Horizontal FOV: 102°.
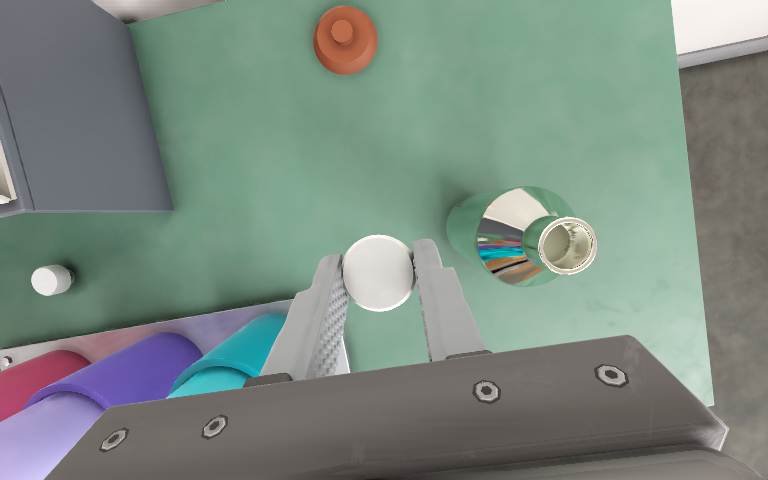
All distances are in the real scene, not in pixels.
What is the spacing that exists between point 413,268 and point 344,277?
3.1cm

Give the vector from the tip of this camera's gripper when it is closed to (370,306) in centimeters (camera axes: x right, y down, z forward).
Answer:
(-0.4, 1.7, -1.4)

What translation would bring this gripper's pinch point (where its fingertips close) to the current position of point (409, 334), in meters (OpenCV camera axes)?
(0.032, 0.099, 0.218)

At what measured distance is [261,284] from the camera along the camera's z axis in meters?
0.374

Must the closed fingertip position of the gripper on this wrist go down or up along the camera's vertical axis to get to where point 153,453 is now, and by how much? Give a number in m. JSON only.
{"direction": "down", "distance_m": 0.026}

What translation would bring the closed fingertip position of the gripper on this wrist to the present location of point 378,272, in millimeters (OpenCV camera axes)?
(-1, 2, -14)

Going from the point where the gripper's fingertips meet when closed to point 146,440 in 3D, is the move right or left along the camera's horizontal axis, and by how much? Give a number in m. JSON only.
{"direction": "left", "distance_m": 0.043}

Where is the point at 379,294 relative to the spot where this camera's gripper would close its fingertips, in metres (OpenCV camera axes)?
(0.000, 0.012, -0.014)

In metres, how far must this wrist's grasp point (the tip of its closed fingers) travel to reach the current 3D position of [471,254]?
0.104

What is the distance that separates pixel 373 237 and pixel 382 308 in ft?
0.103

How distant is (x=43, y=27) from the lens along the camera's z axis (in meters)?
0.259

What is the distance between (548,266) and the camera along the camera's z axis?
15.8 centimetres

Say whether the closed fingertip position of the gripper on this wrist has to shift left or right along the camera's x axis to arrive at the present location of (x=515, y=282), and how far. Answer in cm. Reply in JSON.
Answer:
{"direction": "right", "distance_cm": 8.7}

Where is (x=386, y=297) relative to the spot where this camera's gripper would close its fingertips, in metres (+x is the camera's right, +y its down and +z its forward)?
(0.003, 0.013, -0.015)

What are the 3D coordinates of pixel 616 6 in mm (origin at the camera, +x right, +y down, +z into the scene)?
(241, -242, 327)

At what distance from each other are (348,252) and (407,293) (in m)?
0.032

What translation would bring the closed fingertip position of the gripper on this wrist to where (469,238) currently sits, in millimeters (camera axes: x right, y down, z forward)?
(63, -13, 73)

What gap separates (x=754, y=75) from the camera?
38.55 inches

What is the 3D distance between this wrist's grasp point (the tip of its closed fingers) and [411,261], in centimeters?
2.1

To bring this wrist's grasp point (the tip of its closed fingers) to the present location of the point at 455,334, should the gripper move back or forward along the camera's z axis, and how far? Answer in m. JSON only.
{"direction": "back", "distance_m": 0.067}
